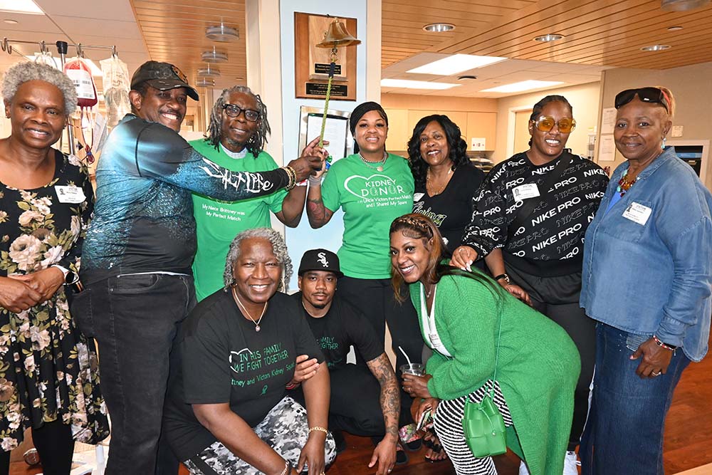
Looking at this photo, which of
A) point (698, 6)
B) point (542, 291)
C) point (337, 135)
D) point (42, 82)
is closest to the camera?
point (42, 82)

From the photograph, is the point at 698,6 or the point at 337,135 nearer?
the point at 337,135

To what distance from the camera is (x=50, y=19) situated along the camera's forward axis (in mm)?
4383

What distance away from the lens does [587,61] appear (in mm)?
6250

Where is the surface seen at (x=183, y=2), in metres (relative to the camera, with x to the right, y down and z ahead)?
(-1.31, -1.78, 3.56)

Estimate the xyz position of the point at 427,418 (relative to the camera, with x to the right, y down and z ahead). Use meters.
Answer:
(0.31, 0.78, 2.03)

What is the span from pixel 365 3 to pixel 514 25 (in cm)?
222

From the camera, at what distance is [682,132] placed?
6.56 metres

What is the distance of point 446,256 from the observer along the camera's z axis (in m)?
2.02

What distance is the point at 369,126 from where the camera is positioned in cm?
235

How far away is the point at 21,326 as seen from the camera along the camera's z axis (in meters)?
1.64

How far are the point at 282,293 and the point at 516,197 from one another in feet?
3.68

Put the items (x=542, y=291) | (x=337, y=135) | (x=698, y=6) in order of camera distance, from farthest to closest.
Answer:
(x=698, y=6) > (x=337, y=135) > (x=542, y=291)

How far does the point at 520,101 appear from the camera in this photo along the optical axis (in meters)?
9.95

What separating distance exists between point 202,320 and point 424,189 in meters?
1.31

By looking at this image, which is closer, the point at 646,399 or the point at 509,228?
the point at 646,399

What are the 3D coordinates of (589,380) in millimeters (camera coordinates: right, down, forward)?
(1038, 637, 2088)

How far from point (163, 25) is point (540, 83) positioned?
21.6 ft

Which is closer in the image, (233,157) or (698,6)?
(233,157)

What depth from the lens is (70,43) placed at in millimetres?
5395

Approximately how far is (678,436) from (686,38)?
413 cm

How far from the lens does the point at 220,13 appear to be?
388cm

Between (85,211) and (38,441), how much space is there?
2.97ft
